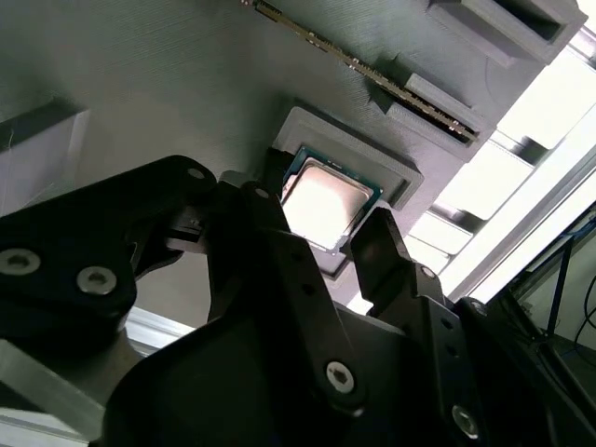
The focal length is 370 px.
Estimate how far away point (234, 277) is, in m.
0.097
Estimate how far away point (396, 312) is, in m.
0.108
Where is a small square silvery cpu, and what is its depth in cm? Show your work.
Pixel: (326, 200)
Edges: (286, 179), (357, 223)
Size in the image = sqrt((357 - 286)^2 + (223 - 179)^2) = 84 px
Physical size: about 3.5 cm
Depth = focal length * physical size / size in the image = 370 * 3.5 / 84 = 15.4 cm
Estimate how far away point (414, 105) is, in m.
0.116
